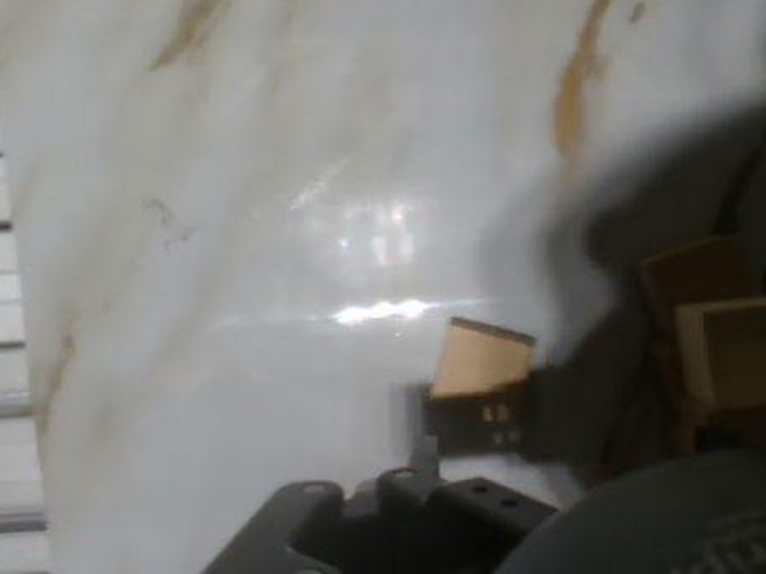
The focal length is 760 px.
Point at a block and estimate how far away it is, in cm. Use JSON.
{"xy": [746, 361], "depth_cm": 23.0}
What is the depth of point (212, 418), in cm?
29.5
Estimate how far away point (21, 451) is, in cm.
30.0
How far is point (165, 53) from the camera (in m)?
0.293
